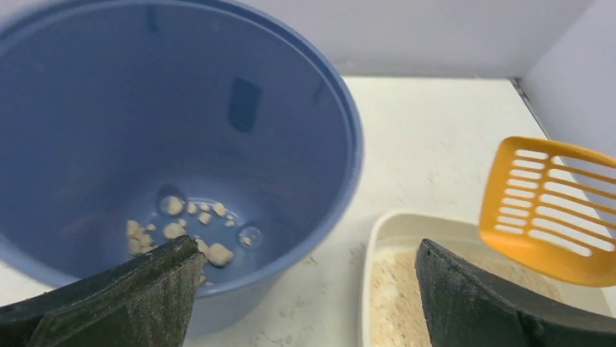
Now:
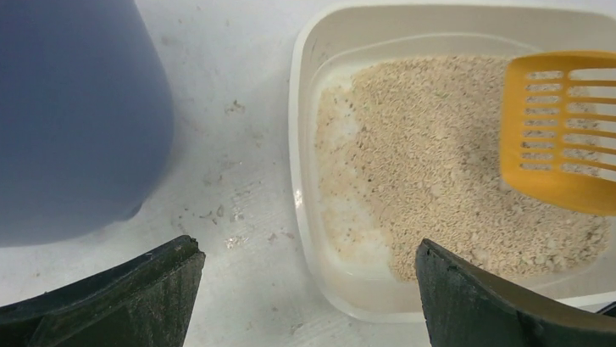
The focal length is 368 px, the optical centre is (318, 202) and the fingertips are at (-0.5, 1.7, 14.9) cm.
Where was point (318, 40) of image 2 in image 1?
[382, 229]
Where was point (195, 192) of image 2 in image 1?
[271, 319]
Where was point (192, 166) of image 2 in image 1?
[273, 299]
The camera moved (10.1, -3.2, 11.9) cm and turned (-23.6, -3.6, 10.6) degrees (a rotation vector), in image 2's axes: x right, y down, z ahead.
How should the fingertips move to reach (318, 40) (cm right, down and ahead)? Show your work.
Match in image 1: (382, 229)
Lens distortion: small
Without the rotation = (382, 229) rotated by (23.6, 3.6, -10.6) degrees = (401, 56)
Disparity in x = 401 - 318 = 83 px
Pixels from centre = 401 - 318 = 83 px
Depth = (focal length × move right - pixels from centre × move ahead) / disparity = (368 × 10.1 - 83 × 11.9) / 83 = (3716.8 - 987.7) / 83 = 2729.1 / 83 = 32.9 cm
Right of the camera = (x - centre x) × depth / focal length = (318 - 318) × 32.9 / 368 = 0.0 cm
Down from the camera = (y - centre y) × depth / focal length = (40 - 202) × 32.9 / 368 = -14.5 cm
From the fingertips = (right, down, depth) - fingertips = (0.0, -14.5, 32.9) - (-0.5, 1.7, 14.9) = (0.5, -16.2, 18.0) cm
Between the fingers? no
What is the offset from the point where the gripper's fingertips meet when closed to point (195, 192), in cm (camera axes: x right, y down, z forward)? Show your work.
Match in image 1: (271, 319)
Lens distortion: small
Without the rotation = (271, 319) rotated by (23.6, 3.6, -10.6) degrees = (304, 168)
Disparity in x = 304 - 195 = 109 px
Pixels from centre = 304 - 318 = -14 px
Depth = (focal length × move right - pixels from centre × move ahead) / disparity = (368 × 10.1 - (-14) × 11.9) / 109 = (3716.8 - (-166.6)) / 109 = 3883.4 / 109 = 35.6 cm
Right of the camera = (x - centre x) × depth / focal length = (195 - 318) × 35.6 / 368 = -11.9 cm
Down from the camera = (y - centre y) × depth / focal length = (192 - 202) × 35.6 / 368 = -1.0 cm
From the fingertips = (right, down, depth) - fingertips = (-11.9, -1.0, 35.6) - (-0.5, 1.7, 14.9) = (-11.4, -2.7, 20.7) cm
Between the fingers? no
